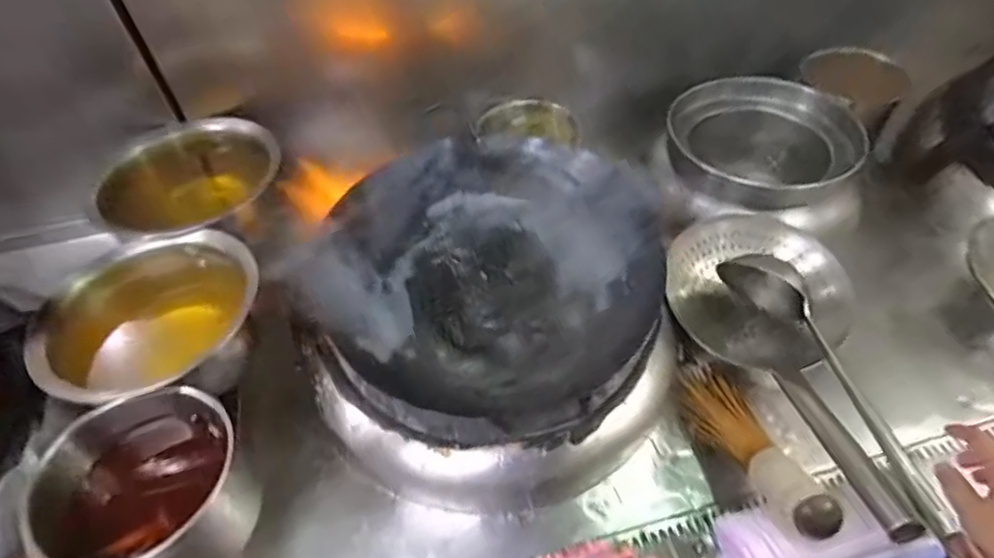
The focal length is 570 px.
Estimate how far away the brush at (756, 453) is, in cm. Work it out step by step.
Edges: (679, 371), (825, 538)
True size parallel to the image plane ≈ 26.4 cm
Size in pixels = √((825 − 679)² + (538 − 371)²) = 222 px
Depth = focal length × true size ÷ size in pixels = 570 × 26.4 ÷ 222 = 67.8 cm
